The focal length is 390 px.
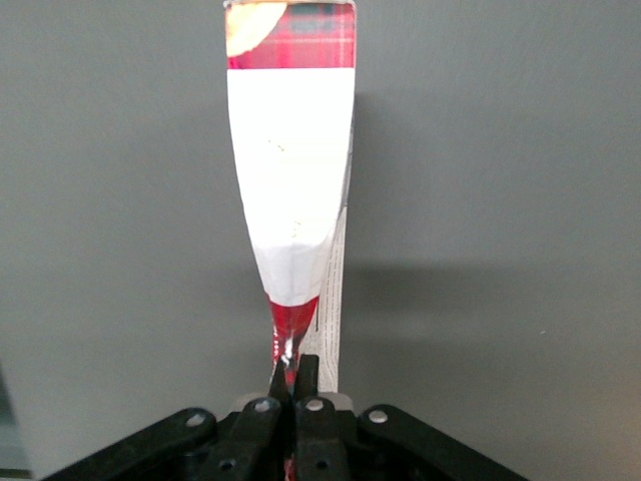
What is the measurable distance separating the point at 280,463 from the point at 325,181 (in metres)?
0.08

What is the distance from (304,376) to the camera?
0.14 meters

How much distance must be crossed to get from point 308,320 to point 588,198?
0.21 m

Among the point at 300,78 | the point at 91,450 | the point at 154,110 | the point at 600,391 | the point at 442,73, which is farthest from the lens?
the point at 91,450

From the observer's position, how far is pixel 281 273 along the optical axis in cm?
11.7

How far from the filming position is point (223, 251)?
269mm

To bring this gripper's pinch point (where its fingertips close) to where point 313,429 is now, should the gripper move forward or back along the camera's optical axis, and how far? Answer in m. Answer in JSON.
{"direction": "back", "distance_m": 0.063}

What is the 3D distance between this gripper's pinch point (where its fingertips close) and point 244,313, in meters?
0.13

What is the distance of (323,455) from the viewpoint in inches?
3.43

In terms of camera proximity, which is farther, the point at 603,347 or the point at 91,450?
the point at 91,450

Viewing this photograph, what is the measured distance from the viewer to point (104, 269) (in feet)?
0.92

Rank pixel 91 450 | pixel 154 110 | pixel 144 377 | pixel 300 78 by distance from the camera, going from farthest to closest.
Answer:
pixel 91 450
pixel 144 377
pixel 154 110
pixel 300 78

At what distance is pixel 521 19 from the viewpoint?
21.3 cm

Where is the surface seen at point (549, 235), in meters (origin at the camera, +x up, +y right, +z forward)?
(0.006, 0.144, 0.245)

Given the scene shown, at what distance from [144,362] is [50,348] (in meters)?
0.08

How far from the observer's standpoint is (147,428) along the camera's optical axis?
0.10 metres

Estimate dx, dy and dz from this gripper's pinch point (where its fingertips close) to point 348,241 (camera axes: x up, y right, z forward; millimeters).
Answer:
(56, 29, 94)

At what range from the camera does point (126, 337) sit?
0.971 ft

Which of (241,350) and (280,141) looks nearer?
(280,141)

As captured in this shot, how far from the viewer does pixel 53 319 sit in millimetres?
297

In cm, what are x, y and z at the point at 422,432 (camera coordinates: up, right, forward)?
(-4.9, 2.6, 10.1)

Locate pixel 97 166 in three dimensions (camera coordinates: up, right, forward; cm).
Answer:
(5.3, -15.2, 26.0)

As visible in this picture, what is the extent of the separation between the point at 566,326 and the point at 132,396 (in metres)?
0.33

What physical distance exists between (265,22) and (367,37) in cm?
14.1

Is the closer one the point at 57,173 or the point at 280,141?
the point at 280,141

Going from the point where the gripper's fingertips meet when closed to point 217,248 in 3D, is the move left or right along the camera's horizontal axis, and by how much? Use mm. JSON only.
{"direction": "left", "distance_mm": 61}
